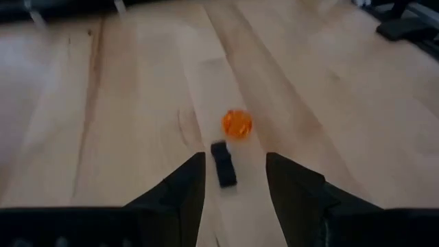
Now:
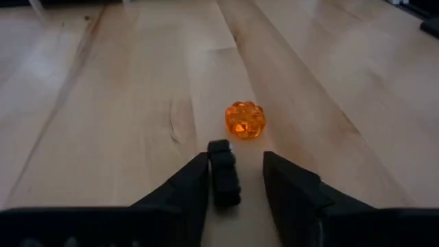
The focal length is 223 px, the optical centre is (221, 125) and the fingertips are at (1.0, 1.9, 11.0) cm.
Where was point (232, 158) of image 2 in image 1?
[228, 154]
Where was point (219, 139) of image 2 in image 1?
[218, 140]
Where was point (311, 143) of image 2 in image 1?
[287, 138]
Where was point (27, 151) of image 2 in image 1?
[75, 159]
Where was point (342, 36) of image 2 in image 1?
[313, 40]
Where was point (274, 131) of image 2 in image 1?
[259, 130]
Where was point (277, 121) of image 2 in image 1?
[261, 122]
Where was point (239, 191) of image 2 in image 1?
[235, 177]
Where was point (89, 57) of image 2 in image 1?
[102, 74]
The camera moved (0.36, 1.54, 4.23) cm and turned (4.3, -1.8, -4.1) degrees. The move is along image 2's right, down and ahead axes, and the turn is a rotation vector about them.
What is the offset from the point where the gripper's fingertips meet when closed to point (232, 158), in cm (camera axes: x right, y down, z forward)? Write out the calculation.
Same point in image 1: (228, 154)
Lens distortion: small
With the camera's turn undone = (228, 154) rotated by (-4.3, 1.8, 4.1) degrees = (232, 172)
Disparity in y = 172 - 158 = 14 px
Pixels from centre = 172 - 125 = 47 px
Depth = (focal length * move down - pixels from centre * move ahead) / disparity = (223 * 1.54 - 47 * 4.23) / 14 = (343.42 - 198.81) / 14 = 144.61 / 14 = 10.3 cm
Right of the camera = (x - centre x) * depth / focal length = (232 - 221) * 10.3 / 223 = 0.5 cm
Down from the camera = (y - centre y) * depth / focal length = (158 - 125) * 10.3 / 223 = 1.5 cm
Offset = (right, down, depth) - fingertips = (0.5, 1.5, 10.3) - (1.0, 1.9, 11.0) = (-0.5, -0.4, -0.7) cm
Would the fingertips close on that exact spot? yes
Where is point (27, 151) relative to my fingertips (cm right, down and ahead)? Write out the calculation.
Same point in image 1: (75, 159)
Lens distortion: small
With the camera's turn undone = (75, 159) rotated by (-4.3, 1.8, 4.1) degrees = (80, 165)
Disparity in x = 80 - 27 = 53 px
Pixels from centre = 80 - 221 = -141 px
Depth = (focal length * move right - pixels from centre * move ahead) / disparity = (223 * 0.36 - (-141) * 4.23) / 53 = (80.28 - (-596.43)) / 53 = 676.71 / 53 = 12.8 cm
Right of the camera ≈ -11.3 cm
Down from the camera ≈ 1.5 cm
Offset = (right, down, depth) - fingertips = (-11.3, 1.5, 12.8) - (1.0, 1.9, 11.0) = (-12.3, -0.4, 1.8) cm
Would the fingertips close on that exact spot? no
